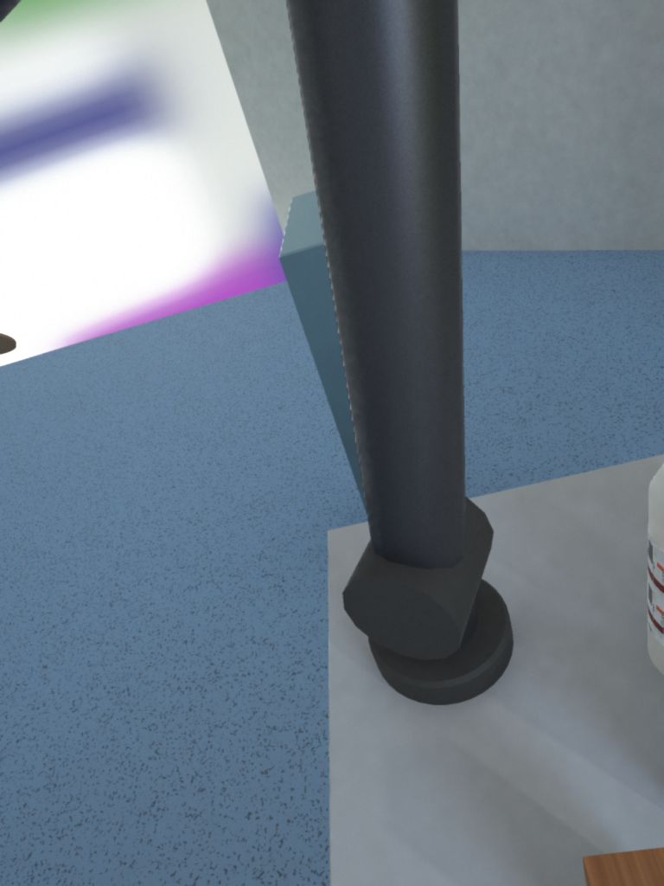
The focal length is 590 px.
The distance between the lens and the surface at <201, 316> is 463.9 centimetres.
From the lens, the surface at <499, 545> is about 68.3 centimetres away.
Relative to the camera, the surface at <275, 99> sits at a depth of 452.4 centimetres.
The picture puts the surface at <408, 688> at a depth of 54.5 centimetres.
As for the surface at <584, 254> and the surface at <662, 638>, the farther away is the surface at <584, 254>.
